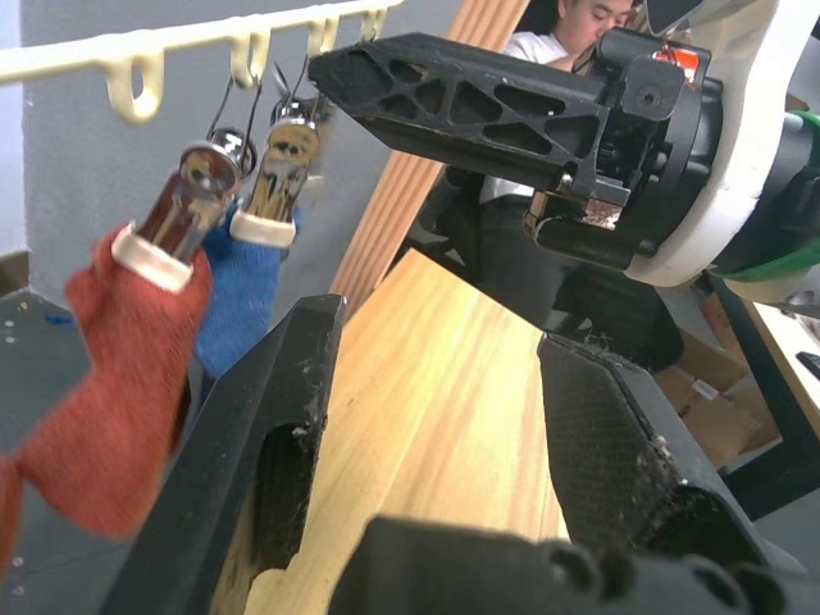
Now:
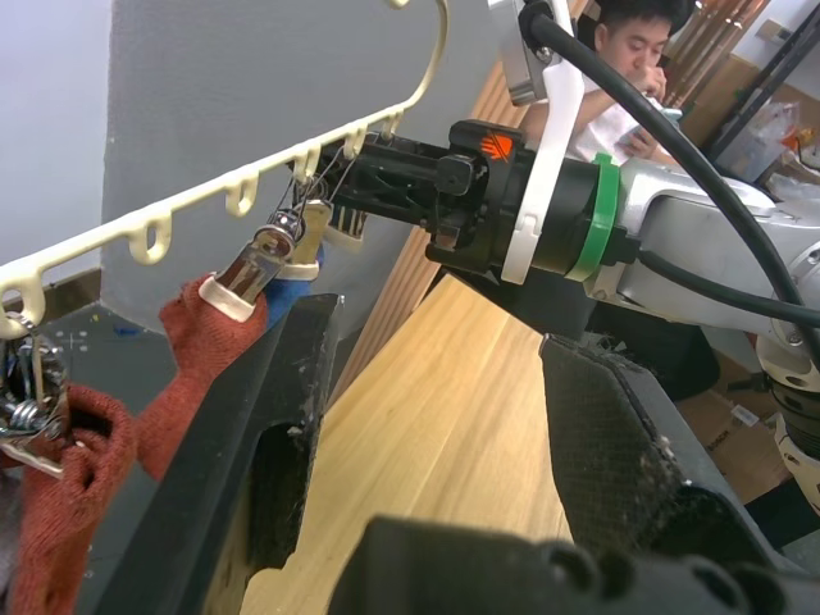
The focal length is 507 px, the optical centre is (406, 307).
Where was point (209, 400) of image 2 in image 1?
on the gripper
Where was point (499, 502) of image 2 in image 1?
[474, 500]
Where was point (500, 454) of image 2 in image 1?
[474, 444]
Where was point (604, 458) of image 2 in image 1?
on the gripper
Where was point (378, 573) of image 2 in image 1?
on the gripper
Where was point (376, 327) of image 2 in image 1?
hidden
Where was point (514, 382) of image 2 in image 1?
[486, 365]
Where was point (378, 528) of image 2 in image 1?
on the gripper
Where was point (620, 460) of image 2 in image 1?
on the gripper
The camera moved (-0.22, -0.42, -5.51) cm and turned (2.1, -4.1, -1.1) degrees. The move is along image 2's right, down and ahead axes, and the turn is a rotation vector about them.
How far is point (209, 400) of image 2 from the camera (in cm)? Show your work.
In image 1: it moves with the camera, so can't triangulate
Estimated depth ≈ 6.8 cm
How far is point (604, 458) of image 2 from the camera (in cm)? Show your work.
In image 1: it moves with the camera, so can't triangulate
Estimated depth ≈ 7.5 cm
